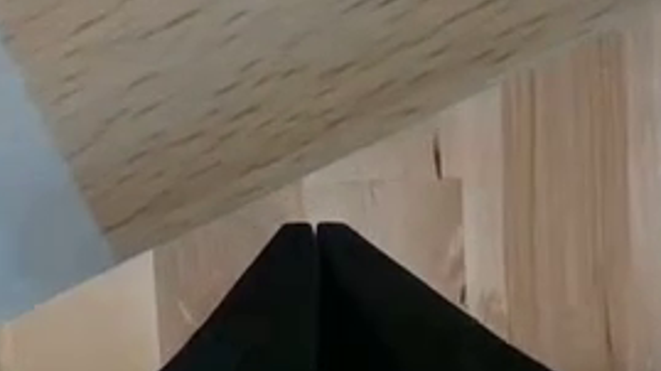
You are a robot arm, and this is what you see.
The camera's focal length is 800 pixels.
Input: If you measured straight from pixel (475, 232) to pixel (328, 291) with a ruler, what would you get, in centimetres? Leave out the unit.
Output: 14.6
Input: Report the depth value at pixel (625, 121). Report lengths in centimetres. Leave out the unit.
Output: 22.1
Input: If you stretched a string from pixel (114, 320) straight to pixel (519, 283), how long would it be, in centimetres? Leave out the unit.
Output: 11.6
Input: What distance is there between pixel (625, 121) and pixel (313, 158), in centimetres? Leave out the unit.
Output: 16.5
